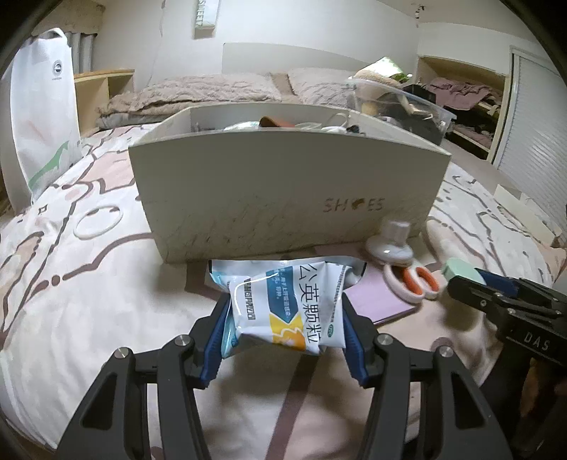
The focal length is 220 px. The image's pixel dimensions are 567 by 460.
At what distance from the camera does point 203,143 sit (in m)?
0.128

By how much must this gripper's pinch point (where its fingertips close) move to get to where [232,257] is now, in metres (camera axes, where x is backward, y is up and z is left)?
(-0.067, 0.021, 0.045)

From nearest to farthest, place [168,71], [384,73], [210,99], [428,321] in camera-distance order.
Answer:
[428,321] < [384,73] < [210,99] < [168,71]

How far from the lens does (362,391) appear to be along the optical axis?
0.106m

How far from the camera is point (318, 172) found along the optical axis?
6.27 inches

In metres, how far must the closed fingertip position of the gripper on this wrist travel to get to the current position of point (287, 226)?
0.076

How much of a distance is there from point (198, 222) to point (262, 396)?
0.447 feet

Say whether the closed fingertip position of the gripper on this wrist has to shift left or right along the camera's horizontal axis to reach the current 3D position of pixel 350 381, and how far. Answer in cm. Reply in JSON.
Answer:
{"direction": "right", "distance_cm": 4.4}

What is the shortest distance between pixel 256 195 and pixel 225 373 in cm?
12.7

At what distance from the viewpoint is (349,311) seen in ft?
0.315

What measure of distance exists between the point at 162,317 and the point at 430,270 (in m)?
0.255

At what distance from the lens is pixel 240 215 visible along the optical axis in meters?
0.172

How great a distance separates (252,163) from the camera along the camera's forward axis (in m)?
0.145

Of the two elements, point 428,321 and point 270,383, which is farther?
point 428,321

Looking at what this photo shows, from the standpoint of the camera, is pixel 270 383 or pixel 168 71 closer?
pixel 270 383

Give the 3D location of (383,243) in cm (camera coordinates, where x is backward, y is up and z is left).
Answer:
(-18.7, -0.1, -9.5)

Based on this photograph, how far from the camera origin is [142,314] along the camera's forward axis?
138 mm

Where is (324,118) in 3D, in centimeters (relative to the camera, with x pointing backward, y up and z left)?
(-36.3, 23.8, -8.2)

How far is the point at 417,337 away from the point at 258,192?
0.556 feet

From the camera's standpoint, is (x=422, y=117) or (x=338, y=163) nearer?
(x=338, y=163)

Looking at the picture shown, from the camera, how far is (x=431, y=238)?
239 millimetres

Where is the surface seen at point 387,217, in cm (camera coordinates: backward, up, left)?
(-19.5, 2.4, -10.4)

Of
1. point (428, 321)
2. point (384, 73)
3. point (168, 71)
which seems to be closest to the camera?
point (428, 321)

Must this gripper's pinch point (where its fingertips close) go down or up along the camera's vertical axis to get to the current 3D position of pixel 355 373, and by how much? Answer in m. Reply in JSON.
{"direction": "down", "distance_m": 0.017}

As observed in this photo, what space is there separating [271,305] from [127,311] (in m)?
0.124

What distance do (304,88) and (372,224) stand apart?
989mm

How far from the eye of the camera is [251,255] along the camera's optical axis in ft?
0.661
